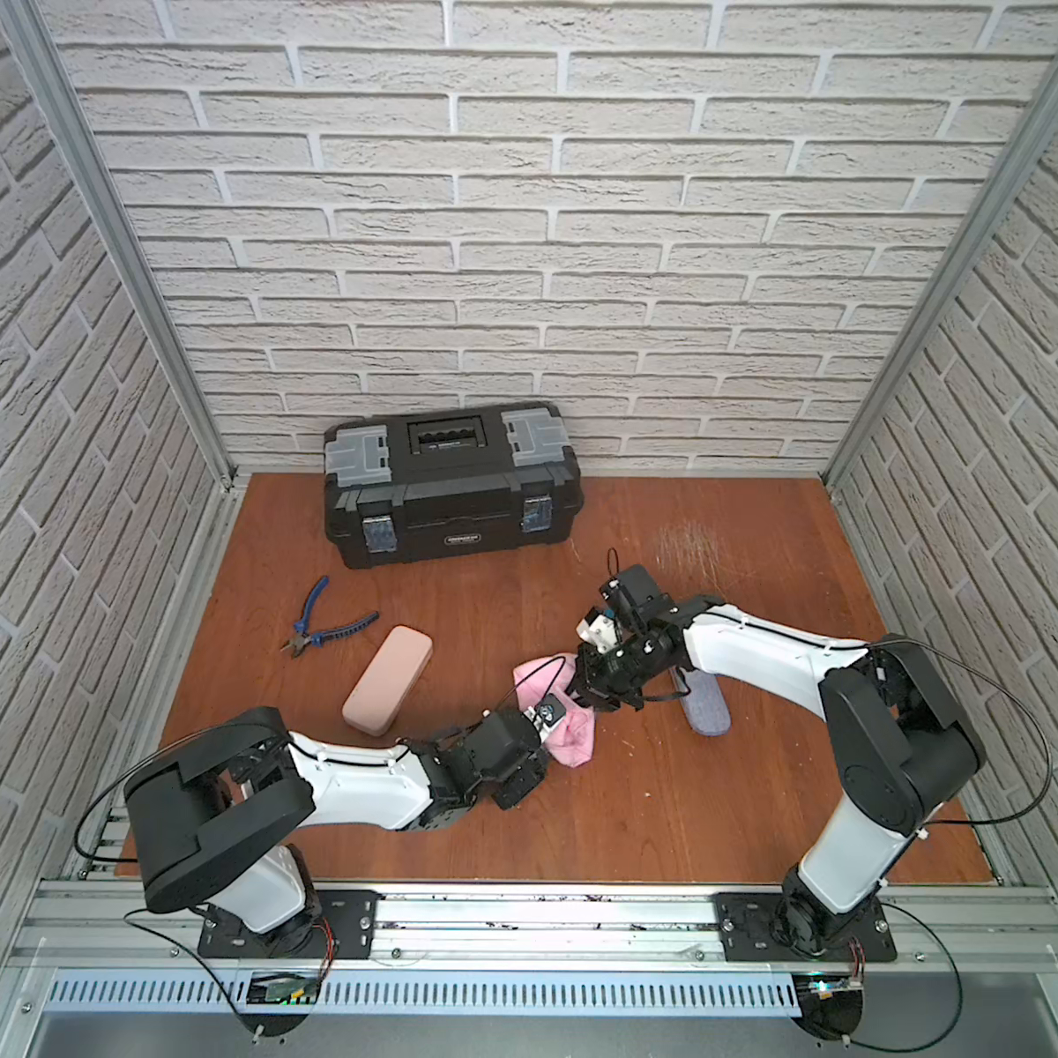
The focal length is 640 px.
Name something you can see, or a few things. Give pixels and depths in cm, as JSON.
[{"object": "pink eyeglass case", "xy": [380, 698], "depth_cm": 91.8}, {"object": "black plastic toolbox", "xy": [408, 484], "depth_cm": 97.2}, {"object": "blue handled pliers", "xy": [302, 637], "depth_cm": 98.5}, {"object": "aluminium mounting rail", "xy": [982, 930], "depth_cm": 77.3}]
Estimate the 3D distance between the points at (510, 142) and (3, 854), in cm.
104.1
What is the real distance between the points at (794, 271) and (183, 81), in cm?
86.0
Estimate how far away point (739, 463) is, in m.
1.265
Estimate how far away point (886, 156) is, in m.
0.832
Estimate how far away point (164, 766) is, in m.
0.470
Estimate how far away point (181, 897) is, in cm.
43.8
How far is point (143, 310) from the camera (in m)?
0.968
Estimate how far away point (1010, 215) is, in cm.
84.9
